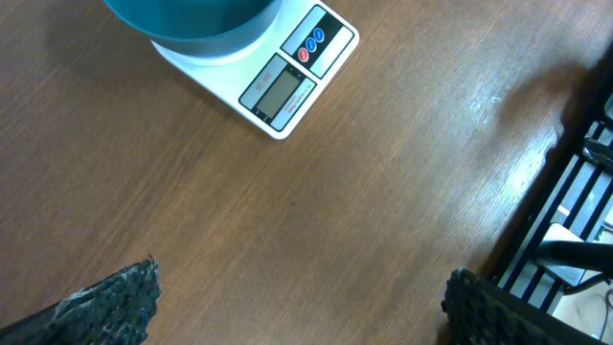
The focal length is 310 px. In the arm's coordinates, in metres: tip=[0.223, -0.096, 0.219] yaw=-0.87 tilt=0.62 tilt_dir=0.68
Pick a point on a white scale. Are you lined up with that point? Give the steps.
White scale: pixel (269, 80)
Going straight down, the gripper lands at: (303, 242)
Gap right in the image ≈ -0.036 m
Gap up in the image ≈ 0.168 m
Image right, in the arm's axes = (cos(yaw), sin(yaw)) = (cos(-0.87), sin(-0.87)) = (0.645, -0.764)
Image up, in the arm's axes = (-sin(yaw), cos(yaw)) = (0.764, 0.645)
Move = gap right × image right + gap up × image up = -0.036 × (0.645, -0.764) + 0.168 × (0.764, 0.645) = (0.105, 0.136) m
New position = tip + move = (0.223, -0.096) + (0.105, 0.136) = (0.328, 0.040) m
Length of the move = √(0.105² + 0.136²) = 0.172 m
Lined up (within 0.02 m)? 0.172 ≥ 0.02, so no
